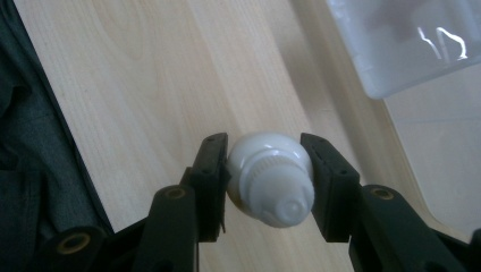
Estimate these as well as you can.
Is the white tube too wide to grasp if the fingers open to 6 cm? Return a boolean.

false

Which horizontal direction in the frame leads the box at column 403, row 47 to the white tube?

left

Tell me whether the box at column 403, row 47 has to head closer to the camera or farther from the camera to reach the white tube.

closer

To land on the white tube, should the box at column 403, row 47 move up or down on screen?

down

